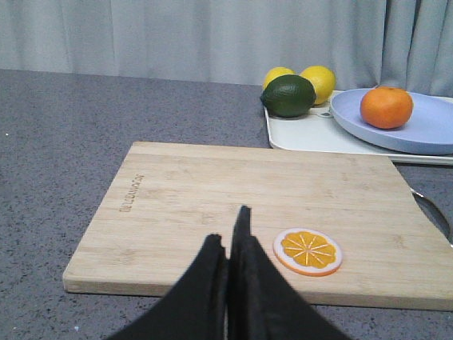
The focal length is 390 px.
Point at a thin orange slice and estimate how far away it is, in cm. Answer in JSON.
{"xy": [303, 250], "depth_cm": 33.3}
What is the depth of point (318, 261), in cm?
32.3
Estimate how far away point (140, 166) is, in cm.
44.6
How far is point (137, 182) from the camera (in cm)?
41.6
